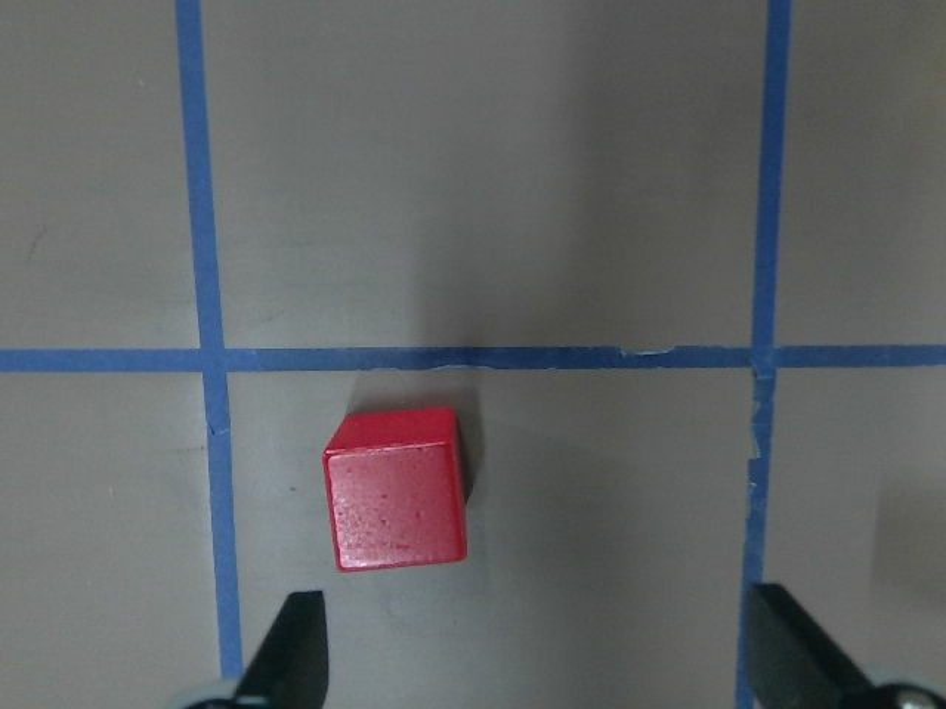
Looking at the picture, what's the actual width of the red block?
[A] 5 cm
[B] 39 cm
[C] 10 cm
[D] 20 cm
A

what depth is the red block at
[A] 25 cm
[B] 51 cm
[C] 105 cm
A

